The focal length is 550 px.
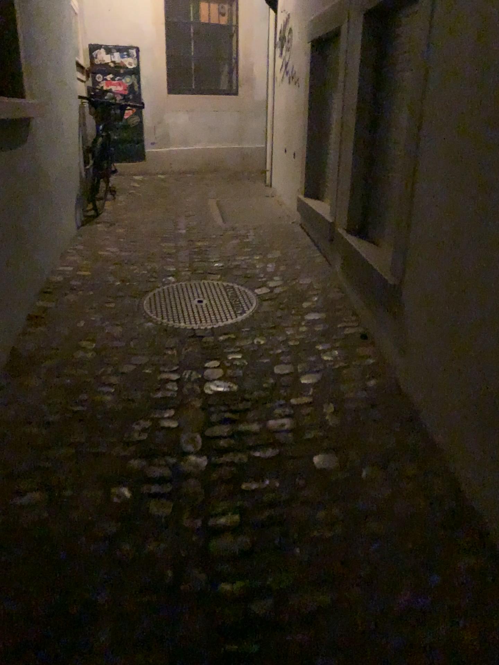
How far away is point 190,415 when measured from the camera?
221cm

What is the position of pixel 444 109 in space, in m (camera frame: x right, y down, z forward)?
(0.66, -0.73, 1.85)

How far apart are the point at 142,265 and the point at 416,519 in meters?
2.69

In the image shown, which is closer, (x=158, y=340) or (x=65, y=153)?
(x=158, y=340)

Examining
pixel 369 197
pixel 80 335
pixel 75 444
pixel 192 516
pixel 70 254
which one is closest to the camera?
pixel 192 516

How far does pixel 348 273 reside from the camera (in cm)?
340

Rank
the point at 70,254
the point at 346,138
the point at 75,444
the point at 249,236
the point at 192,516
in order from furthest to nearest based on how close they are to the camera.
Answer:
1. the point at 249,236
2. the point at 70,254
3. the point at 346,138
4. the point at 75,444
5. the point at 192,516

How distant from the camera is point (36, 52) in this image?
10.8ft

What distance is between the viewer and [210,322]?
3.04 metres

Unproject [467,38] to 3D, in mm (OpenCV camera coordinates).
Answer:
(669, -873, 1677)

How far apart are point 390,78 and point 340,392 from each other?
5.18 feet

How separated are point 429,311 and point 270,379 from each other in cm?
78

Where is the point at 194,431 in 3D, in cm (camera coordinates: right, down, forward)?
(-21, 41, 211)

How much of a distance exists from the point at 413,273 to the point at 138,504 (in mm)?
1374

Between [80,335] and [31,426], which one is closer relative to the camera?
[31,426]

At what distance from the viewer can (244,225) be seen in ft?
15.5

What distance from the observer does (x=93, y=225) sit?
455 cm

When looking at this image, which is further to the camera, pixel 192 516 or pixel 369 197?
pixel 369 197

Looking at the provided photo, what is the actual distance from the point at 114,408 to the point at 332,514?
997 mm

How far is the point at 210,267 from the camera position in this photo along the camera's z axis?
151 inches

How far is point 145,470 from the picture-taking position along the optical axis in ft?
6.21

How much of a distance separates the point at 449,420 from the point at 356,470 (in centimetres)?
36

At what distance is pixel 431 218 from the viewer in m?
1.99
